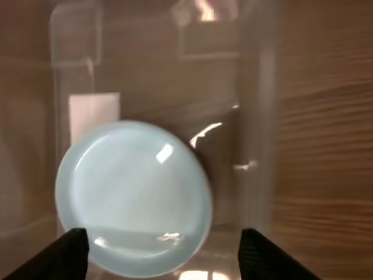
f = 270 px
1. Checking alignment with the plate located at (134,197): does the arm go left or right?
left
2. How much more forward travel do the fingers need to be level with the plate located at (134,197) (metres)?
0.199 m
